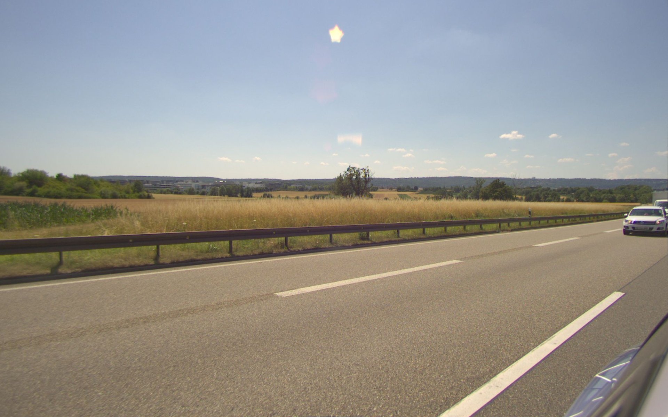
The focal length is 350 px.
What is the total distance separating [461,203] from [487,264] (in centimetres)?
1767

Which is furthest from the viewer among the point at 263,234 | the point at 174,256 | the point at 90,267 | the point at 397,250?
the point at 397,250

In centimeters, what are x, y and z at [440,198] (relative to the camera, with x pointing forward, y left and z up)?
(2755, -887, 43)

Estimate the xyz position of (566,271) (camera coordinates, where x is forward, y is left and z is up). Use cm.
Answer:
(807, -554, -150)

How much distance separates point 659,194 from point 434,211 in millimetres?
26698

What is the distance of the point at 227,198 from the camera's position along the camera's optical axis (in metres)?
14.6

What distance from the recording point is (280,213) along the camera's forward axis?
15669 mm

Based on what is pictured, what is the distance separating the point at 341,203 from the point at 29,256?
12.6 metres

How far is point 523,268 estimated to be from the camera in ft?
27.5

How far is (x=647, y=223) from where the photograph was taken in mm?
18762

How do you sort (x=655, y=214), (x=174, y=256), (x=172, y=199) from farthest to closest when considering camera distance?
1. (x=655, y=214)
2. (x=172, y=199)
3. (x=174, y=256)

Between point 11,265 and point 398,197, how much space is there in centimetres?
2227

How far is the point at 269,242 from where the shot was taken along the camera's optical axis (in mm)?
11324

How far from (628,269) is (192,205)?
534 inches

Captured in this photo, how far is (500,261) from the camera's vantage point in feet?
31.1

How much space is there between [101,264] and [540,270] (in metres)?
10.2

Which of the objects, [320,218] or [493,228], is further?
[493,228]

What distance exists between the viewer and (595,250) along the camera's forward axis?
11.7 m

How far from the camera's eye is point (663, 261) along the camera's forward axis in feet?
31.4

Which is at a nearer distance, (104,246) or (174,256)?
(104,246)

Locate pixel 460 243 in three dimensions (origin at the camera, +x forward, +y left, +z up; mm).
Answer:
(14076, -5355, -1526)

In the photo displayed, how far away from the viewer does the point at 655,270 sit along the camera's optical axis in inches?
321

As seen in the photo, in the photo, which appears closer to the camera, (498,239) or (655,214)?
(498,239)
